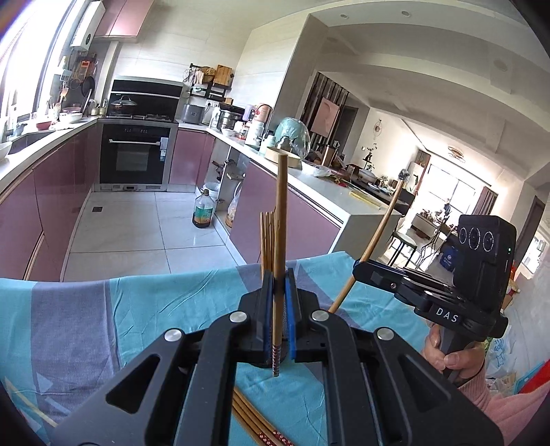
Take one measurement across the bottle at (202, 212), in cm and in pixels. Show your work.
Physical size ≈ 34.6 cm
Edges: (201, 228), (206, 188)
Size in the image = √((206 - 201)² + (228 - 188)²) = 40 px
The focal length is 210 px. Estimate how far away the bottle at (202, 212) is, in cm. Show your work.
Depth = focal length · physical size / size in the image = 210 · 34.6 / 40 = 181.7 cm
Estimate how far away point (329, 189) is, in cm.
99.7
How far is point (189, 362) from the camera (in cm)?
6.1
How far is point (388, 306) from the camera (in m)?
0.446
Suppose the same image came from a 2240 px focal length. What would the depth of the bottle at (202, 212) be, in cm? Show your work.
Depth = focal length · physical size / size in the image = 2240 · 34.6 / 40 = 1937.6 cm
